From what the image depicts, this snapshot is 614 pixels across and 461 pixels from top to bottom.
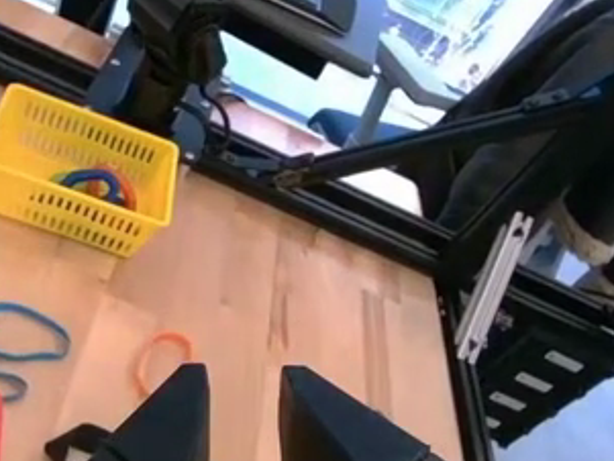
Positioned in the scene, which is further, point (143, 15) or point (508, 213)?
point (508, 213)

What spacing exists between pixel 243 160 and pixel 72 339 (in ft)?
0.958

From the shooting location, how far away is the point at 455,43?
343.2 cm

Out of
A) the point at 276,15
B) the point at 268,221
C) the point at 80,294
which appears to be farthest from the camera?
the point at 276,15

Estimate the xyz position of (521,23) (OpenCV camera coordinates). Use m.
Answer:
(0.945, -0.937, 3.326)

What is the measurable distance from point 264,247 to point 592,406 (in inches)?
75.88

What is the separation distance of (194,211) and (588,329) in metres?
0.458

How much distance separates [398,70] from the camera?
47.90 inches

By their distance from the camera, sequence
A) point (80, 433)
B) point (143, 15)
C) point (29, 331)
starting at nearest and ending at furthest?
point (80, 433) < point (29, 331) < point (143, 15)

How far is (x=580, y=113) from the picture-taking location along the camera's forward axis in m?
0.607

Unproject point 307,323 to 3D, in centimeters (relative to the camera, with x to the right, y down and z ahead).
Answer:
(-0.2, 8.2, 58.6)

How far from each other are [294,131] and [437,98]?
0.437 metres

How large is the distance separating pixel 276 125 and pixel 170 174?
0.901 ft

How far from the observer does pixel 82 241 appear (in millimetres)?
506

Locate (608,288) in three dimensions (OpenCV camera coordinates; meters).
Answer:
(0.529, 0.108, 1.303)

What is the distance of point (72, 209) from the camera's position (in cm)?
47.8

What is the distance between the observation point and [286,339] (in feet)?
1.835

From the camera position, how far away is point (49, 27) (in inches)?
27.84

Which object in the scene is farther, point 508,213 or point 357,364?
point 508,213

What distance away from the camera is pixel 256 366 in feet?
1.703

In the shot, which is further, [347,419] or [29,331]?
[29,331]

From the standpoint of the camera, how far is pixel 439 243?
76.2 cm

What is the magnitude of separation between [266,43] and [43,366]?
586mm
